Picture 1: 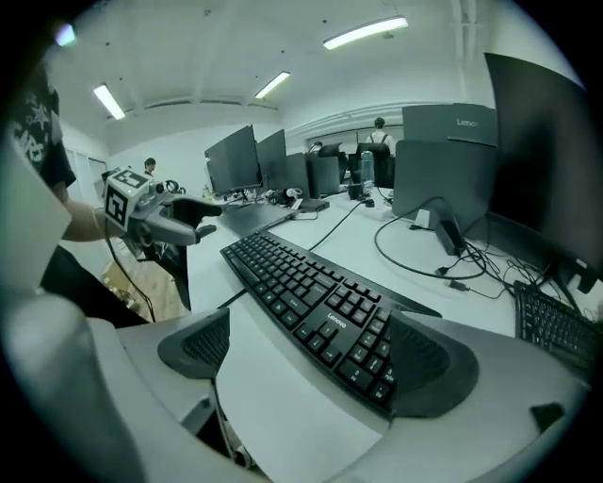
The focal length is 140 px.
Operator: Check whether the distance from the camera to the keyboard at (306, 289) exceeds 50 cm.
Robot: nope
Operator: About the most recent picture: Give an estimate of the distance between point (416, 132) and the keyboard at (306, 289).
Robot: 68.9 cm
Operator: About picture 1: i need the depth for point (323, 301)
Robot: 18.3 cm
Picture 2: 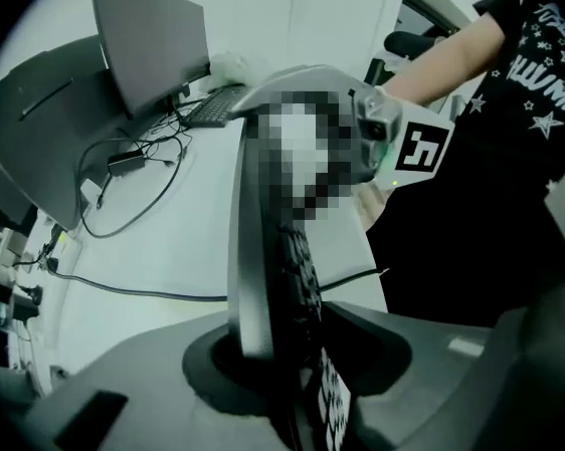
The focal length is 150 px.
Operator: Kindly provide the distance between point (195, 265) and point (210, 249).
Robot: 2.8 cm
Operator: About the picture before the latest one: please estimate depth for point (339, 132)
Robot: 298.8 cm
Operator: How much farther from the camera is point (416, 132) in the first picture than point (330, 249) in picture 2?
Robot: 18.8 cm
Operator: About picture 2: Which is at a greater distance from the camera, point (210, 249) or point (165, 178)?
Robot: point (165, 178)
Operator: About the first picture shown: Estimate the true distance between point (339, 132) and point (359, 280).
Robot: 401.3 cm
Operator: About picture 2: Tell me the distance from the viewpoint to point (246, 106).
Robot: 10.1 cm
